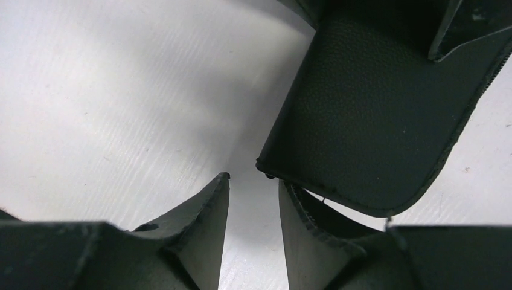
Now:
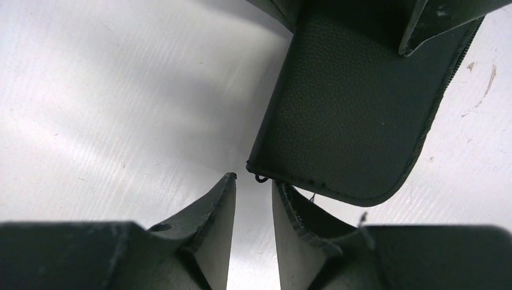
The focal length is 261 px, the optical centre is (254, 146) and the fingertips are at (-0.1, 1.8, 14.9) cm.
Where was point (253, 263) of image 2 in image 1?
[266, 259]
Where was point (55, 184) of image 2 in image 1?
[82, 161]
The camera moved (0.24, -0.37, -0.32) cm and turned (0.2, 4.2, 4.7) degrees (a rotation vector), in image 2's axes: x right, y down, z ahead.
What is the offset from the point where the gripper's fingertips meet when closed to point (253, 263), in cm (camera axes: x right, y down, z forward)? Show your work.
In image 1: (266, 259)
Lens distortion: small
Corrected for the turn = (266, 259) rotated by (-0.2, -4.2, -4.7) degrees = (256, 259)
Parallax in y = 259 − 263 = -4 px, too small to triangulate
Estimated depth ≈ 16.9 cm
Right of the camera = (x − centre x) × depth ÷ focal length = (253 − 254) × 16.9 ÷ 261 = -0.1 cm
Down from the camera = (y − centre y) × depth ÷ focal length = (263 − 146) × 16.9 ÷ 261 = 7.6 cm
From the fingertips = (right, down, depth) − fingertips = (-0.1, 7.6, 16.9) − (-0.1, 1.8, 14.9) = (0.0, 5.8, 2.0) cm
Between the fingers? no
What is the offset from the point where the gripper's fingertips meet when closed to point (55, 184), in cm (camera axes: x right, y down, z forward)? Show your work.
In image 1: (82, 161)
Lens distortion: small
Corrected for the turn = (82, 161) rotated by (-0.2, -4.2, -4.7) degrees = (55, 178)
Parallax in y = 178 − 184 = -6 px, too small to triangulate
Estimated depth ≈ 15.2 cm
Right of the camera = (x − centre x) × depth ÷ focal length = (55 − 254) × 15.2 ÷ 261 = -11.6 cm
Down from the camera = (y − centre y) × depth ÷ focal length = (184 − 146) × 15.2 ÷ 261 = 2.2 cm
From the fingertips = (right, down, depth) − fingertips = (-11.6, 2.2, 15.2) − (-0.1, 1.8, 14.9) = (-11.5, 0.4, 0.3) cm
Between the fingers? no
